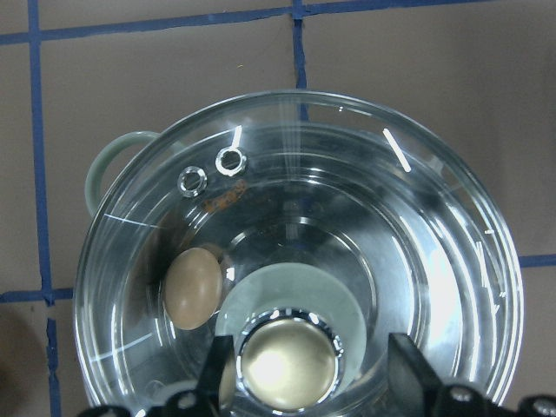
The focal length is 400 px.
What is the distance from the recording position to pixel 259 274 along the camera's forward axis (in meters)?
0.186

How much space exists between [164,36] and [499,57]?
0.299 meters

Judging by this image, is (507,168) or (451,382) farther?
(507,168)

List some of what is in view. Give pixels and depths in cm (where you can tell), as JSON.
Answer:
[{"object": "small tan-brown oval egg", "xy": [192, 287], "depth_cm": 28.2}, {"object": "large round clear glass lid", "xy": [417, 227]}]

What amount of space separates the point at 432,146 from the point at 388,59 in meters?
0.173

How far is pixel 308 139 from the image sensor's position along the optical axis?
231 millimetres

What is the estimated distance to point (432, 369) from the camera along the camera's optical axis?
11.9 cm

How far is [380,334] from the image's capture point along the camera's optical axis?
28.2cm

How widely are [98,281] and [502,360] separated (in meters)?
0.225

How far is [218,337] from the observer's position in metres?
0.145

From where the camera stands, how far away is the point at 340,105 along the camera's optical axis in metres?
0.215

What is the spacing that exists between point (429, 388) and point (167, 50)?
34.9 cm

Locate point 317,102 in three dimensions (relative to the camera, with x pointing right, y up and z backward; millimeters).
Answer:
(18, 55, -215)

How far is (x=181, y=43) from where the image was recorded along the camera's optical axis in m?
0.363

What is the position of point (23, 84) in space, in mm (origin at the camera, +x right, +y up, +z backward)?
(-239, 112, -367)

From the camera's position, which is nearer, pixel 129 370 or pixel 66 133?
pixel 129 370

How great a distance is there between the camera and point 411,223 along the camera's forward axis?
0.245 meters
